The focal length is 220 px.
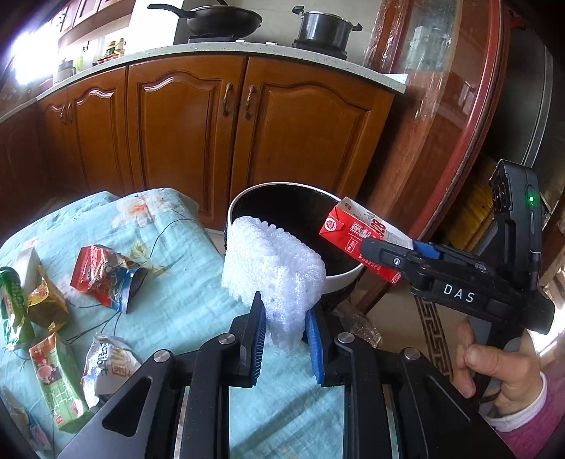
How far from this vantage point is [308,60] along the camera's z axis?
15.69 inches

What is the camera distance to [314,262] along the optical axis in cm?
11.9

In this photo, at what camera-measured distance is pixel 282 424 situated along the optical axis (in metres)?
0.130

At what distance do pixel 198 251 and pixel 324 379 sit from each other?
8.29 inches

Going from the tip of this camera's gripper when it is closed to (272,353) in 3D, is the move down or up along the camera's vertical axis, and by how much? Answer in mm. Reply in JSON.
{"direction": "down", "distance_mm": 65}

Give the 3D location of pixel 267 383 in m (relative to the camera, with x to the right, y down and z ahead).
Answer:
(-0.016, 0.119, 0.155)

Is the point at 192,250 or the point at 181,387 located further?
the point at 192,250

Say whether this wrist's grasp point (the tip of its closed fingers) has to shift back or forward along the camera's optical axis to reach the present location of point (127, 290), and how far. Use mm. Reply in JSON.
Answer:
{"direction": "forward", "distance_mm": 52}

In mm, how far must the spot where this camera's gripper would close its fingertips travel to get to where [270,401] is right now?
96

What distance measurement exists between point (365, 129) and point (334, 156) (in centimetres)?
11.5

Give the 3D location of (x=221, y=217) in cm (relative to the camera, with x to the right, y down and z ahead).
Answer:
(-23.5, -7.8, 76.0)

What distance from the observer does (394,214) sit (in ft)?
2.035

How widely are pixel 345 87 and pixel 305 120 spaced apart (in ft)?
0.444

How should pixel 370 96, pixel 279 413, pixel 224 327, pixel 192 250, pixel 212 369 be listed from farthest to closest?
pixel 370 96
pixel 192 250
pixel 224 327
pixel 279 413
pixel 212 369

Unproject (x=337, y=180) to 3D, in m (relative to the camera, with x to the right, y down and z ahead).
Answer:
(0.146, -0.173, 0.625)

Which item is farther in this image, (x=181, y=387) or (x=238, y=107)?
(x=238, y=107)

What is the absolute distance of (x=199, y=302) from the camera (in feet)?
0.627

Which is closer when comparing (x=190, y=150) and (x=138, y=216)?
(x=138, y=216)

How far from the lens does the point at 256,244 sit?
0.133 m

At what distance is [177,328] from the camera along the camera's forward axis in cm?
16.8

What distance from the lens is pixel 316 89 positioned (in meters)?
0.448

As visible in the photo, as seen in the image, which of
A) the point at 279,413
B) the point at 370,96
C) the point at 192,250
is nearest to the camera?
the point at 279,413

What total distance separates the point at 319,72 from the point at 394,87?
18.9 cm

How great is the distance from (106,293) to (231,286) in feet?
0.504

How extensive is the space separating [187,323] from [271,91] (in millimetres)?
533

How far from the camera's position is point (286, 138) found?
0.550 m

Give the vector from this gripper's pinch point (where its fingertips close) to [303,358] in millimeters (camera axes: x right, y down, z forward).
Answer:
(14, 72, 49)
